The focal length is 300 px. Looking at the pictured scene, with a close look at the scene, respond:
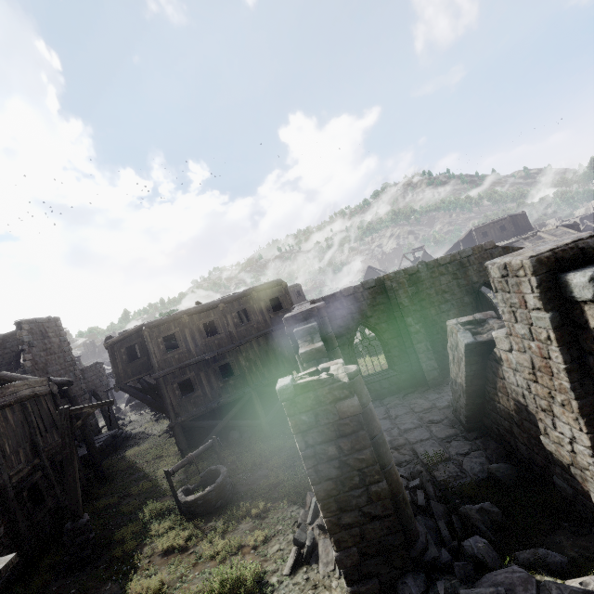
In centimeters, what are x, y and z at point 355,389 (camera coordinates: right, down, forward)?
(115, 180, 577)

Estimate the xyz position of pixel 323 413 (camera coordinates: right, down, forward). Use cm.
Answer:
(49, 214, 545)

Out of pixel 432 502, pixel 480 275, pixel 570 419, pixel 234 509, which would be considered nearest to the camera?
pixel 570 419

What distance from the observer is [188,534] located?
9453 millimetres

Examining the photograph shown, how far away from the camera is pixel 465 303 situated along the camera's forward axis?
50.6 feet

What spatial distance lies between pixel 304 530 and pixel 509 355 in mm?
7101

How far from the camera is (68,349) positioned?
23781 millimetres

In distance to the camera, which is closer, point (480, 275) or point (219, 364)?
point (480, 275)

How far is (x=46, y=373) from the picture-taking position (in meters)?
20.8

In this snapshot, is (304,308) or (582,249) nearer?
(582,249)

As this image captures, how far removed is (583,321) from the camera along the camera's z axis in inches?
197

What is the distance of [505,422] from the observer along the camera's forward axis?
8.62 meters

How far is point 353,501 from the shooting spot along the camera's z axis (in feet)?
18.0

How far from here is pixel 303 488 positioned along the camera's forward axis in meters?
10.5

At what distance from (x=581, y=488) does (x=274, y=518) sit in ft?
26.2

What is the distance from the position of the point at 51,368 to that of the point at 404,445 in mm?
24011

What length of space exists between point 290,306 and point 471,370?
12.7 meters

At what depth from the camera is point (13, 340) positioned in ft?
76.5

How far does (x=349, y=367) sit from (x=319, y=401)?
3.17 ft

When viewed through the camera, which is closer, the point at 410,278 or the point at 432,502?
the point at 432,502

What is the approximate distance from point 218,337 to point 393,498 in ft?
46.6

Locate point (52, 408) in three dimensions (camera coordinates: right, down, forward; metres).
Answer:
(-11.16, 5.10, 13.55)

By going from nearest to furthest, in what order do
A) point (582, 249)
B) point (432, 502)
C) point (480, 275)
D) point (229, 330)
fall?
point (582, 249)
point (432, 502)
point (480, 275)
point (229, 330)
